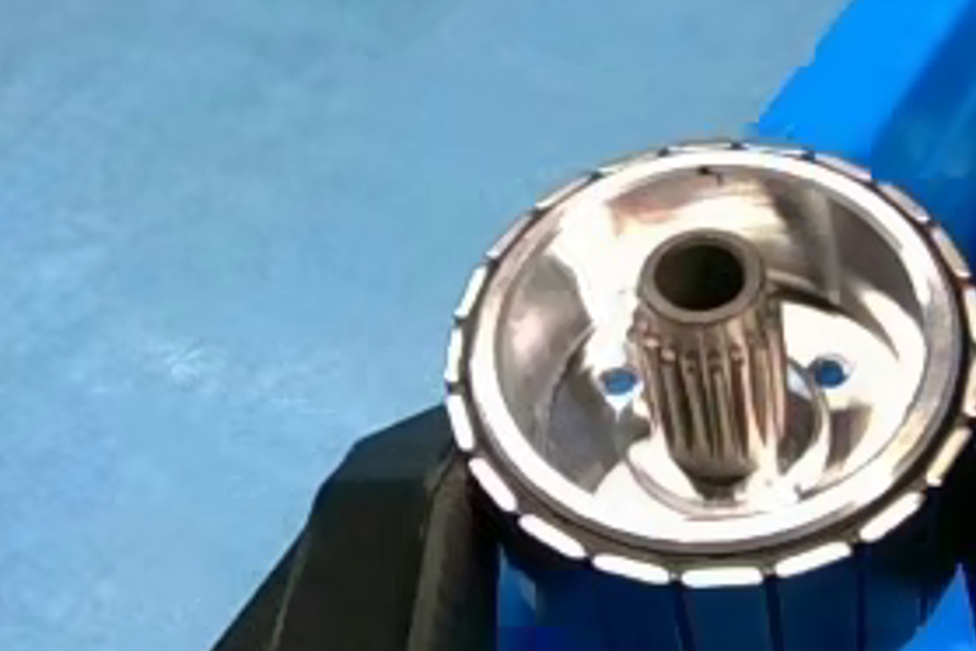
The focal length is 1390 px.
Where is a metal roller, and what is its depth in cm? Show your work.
Pixel: (718, 365)
Opposite edges: (453, 423), (974, 423)
Apparent size = 974 - 453 = 521 px
Real size ≈ 3.4 cm
Distance from the camera = focal length × real size / apparent size = 1390 × 3.4 / 521 = 9.1 cm
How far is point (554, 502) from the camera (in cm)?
8.7
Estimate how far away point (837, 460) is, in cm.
9.1
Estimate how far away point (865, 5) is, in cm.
17.3
